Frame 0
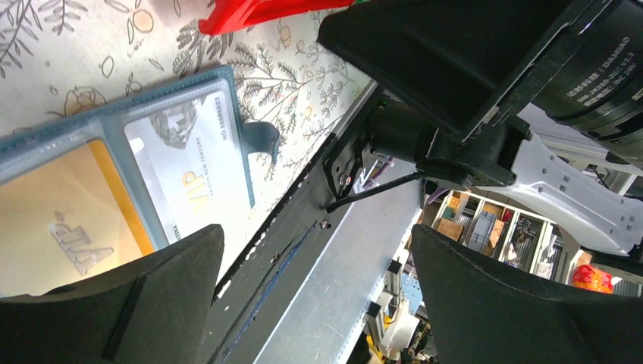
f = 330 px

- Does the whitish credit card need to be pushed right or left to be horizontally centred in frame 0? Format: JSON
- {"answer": "right"}
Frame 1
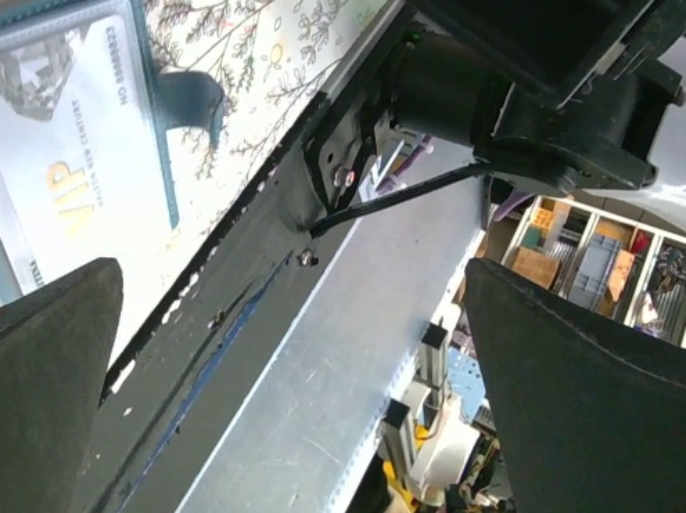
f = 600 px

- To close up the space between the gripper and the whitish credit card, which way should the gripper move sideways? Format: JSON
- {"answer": "left"}
